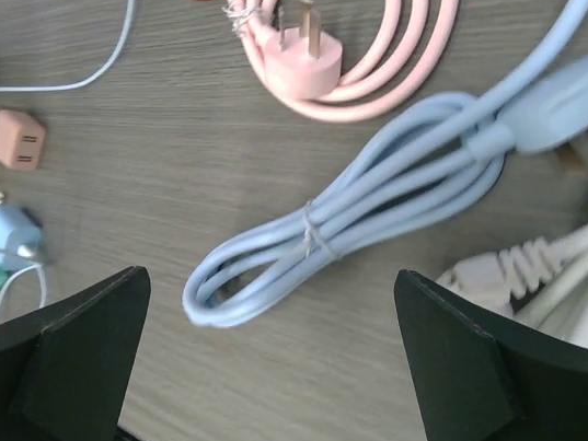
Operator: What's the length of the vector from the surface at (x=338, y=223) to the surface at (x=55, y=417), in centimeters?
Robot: around 13 cm
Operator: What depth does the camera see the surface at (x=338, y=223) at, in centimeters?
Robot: around 19 cm
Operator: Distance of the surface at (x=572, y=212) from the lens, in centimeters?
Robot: around 17 cm
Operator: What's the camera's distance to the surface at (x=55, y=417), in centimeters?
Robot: around 9 cm
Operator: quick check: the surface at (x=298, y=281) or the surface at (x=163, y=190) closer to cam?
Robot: the surface at (x=298, y=281)
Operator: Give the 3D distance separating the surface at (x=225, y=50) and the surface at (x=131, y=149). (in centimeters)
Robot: around 10 cm
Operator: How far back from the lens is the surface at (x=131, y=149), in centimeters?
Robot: around 30 cm
